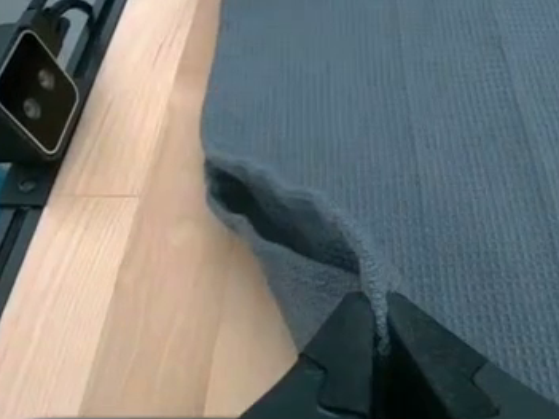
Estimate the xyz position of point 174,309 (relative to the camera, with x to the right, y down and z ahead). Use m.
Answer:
(-0.042, 0.041, 0.213)

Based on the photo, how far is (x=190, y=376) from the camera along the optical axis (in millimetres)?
198

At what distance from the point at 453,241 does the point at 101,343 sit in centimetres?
14.6

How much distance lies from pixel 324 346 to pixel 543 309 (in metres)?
0.138

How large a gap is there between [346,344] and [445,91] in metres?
0.195

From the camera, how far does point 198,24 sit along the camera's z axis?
304 mm

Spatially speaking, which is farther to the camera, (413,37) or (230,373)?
(413,37)

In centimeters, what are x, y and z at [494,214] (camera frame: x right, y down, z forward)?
(8.8, 0.2, 20.3)

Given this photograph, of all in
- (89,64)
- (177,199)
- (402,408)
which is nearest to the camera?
(402,408)

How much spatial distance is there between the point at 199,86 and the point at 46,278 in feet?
0.392

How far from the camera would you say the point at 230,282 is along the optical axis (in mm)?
216

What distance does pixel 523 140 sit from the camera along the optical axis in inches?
8.60

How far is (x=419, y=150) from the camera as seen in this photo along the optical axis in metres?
0.227

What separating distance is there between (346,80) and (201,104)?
0.245 feet

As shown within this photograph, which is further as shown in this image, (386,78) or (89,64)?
(89,64)

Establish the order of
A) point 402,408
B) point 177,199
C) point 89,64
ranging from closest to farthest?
1. point 402,408
2. point 177,199
3. point 89,64

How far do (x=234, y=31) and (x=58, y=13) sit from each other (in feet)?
0.295

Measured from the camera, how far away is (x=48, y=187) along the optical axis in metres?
0.254

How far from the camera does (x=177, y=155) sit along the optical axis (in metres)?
0.255

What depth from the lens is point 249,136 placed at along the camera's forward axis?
0.248 metres

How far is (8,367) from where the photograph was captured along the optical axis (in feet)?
0.694

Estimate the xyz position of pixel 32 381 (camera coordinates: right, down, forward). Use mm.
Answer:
(-95, 67, 207)

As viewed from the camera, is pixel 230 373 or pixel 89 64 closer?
pixel 230 373
